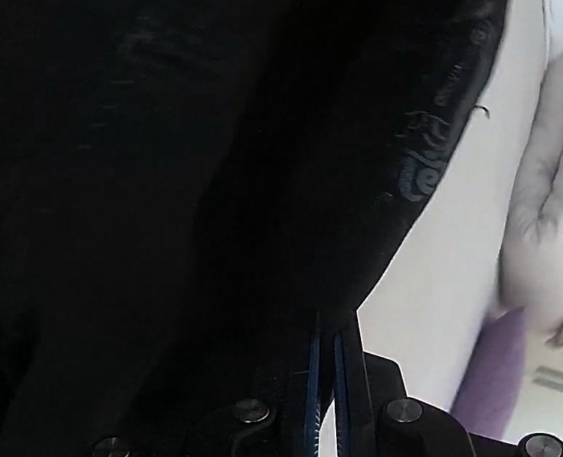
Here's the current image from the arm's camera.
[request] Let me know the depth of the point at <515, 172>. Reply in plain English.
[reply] Maybe 75.3 cm.
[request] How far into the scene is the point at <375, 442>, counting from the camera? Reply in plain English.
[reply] Its depth is about 7.7 cm.
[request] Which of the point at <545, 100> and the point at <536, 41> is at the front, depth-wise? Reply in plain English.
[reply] The point at <536, 41>, by the look of it.
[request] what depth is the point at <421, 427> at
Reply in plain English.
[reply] I'd estimate 7.4 cm.
